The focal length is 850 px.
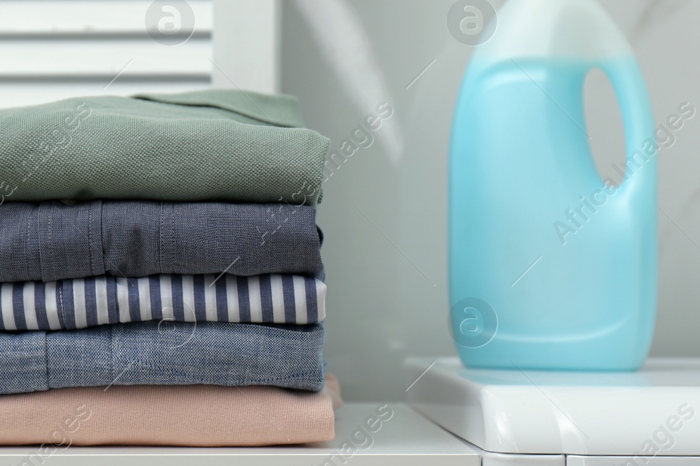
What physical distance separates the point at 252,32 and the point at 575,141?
275mm

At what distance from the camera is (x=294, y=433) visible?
0.51m

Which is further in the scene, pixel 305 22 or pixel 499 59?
pixel 305 22

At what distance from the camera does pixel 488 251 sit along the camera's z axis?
63cm

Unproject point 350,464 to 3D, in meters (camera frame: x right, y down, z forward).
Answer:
(0.00, 0.13, 0.49)

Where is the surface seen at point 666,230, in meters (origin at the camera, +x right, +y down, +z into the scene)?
(0.31, 0.00, 0.84)

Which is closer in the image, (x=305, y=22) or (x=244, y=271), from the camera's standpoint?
(x=244, y=271)

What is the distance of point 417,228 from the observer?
815mm

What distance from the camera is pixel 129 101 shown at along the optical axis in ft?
1.94

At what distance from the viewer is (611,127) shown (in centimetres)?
82

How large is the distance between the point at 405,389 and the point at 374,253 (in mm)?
128

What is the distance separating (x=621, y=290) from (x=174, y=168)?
333 millimetres

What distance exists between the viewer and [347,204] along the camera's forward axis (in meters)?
0.81

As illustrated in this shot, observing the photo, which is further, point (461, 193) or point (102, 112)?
point (461, 193)

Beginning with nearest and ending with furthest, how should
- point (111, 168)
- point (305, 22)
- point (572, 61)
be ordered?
point (111, 168) < point (572, 61) < point (305, 22)

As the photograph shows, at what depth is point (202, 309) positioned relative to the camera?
0.50 m

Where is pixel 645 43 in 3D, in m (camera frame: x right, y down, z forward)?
(0.29, -0.19, 0.83)

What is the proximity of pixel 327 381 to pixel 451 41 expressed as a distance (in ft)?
1.15

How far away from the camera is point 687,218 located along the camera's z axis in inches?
32.9

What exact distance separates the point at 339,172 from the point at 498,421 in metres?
0.37

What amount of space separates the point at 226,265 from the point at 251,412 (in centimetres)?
9

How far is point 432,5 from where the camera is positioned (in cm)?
81

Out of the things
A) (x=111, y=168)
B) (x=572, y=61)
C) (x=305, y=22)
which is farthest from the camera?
(x=305, y=22)
